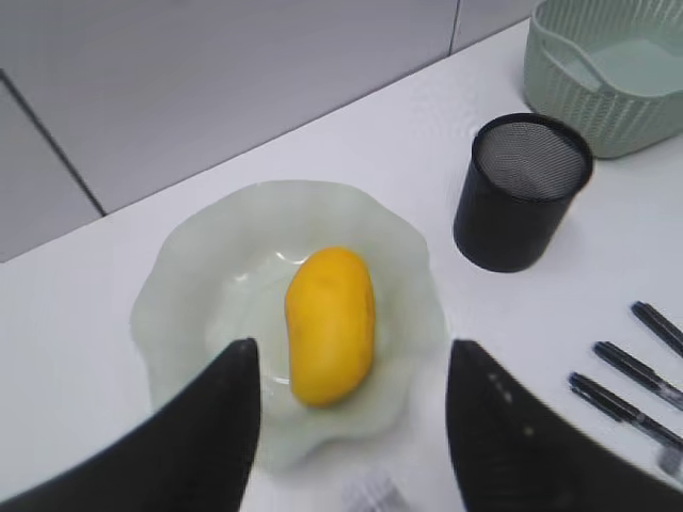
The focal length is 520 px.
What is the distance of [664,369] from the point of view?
1.268 feet

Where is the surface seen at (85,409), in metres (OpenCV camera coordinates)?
(-0.187, 0.126, 0.387)

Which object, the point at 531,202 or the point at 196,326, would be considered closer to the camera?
the point at 531,202

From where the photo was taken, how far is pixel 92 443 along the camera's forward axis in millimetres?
374

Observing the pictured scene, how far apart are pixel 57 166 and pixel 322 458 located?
0.305m

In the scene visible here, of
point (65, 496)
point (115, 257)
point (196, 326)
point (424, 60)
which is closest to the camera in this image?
point (65, 496)

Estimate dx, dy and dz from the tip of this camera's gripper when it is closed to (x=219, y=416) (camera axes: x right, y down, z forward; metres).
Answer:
(-0.023, -0.005, -0.032)

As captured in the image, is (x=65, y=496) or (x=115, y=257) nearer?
(x=65, y=496)

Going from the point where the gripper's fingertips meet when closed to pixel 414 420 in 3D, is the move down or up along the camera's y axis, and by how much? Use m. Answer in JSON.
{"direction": "down", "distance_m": 0.095}

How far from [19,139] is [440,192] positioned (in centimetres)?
34.2

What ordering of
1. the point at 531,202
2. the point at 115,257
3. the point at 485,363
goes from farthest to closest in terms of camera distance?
the point at 115,257 > the point at 531,202 > the point at 485,363

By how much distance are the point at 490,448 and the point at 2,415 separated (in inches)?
16.34

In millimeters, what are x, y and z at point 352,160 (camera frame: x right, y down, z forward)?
(11, -74, 505)

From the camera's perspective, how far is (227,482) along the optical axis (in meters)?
0.094

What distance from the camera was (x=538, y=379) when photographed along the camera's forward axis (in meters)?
0.386

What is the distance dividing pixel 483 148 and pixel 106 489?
36.5 cm

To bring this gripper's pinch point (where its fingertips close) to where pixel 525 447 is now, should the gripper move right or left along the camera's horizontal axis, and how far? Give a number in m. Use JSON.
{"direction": "right", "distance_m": 0.024}

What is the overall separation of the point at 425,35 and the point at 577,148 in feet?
0.827

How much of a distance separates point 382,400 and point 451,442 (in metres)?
0.239

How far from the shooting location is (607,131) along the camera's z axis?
464 millimetres

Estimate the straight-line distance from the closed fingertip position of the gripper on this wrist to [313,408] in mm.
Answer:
256

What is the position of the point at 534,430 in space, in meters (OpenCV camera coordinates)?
(0.029, 0.029, 0.081)

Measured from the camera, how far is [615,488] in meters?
0.065

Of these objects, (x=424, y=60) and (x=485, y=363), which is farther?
(x=424, y=60)

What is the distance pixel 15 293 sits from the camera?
17.38 inches

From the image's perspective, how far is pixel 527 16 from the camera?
62.9 cm

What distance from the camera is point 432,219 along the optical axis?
0.466 meters
